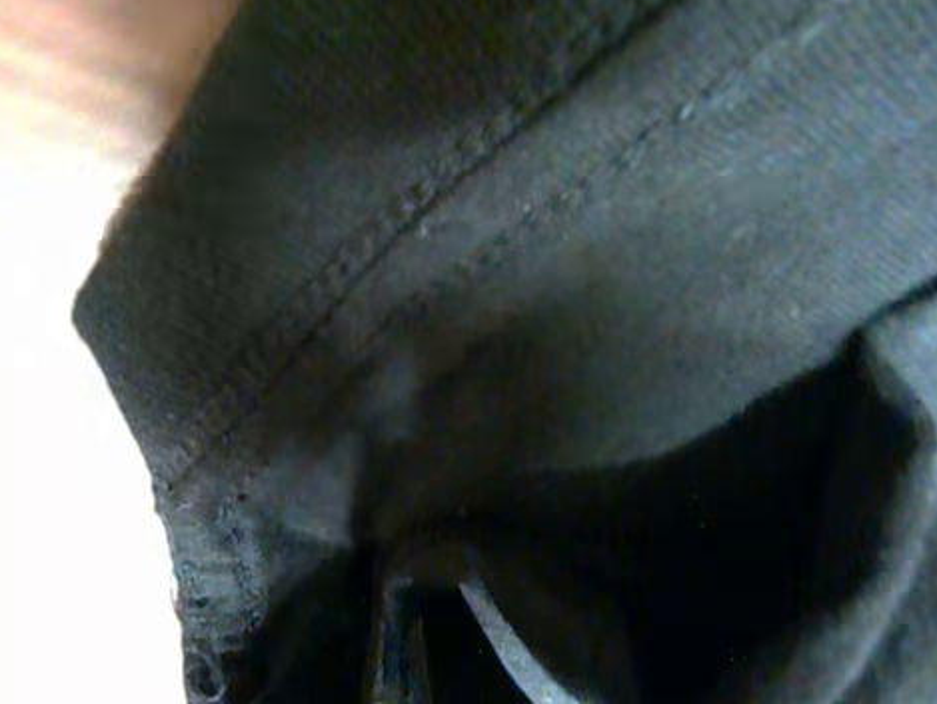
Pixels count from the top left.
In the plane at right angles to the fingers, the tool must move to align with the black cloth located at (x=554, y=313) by 2 cm to the right and 4 cm up.
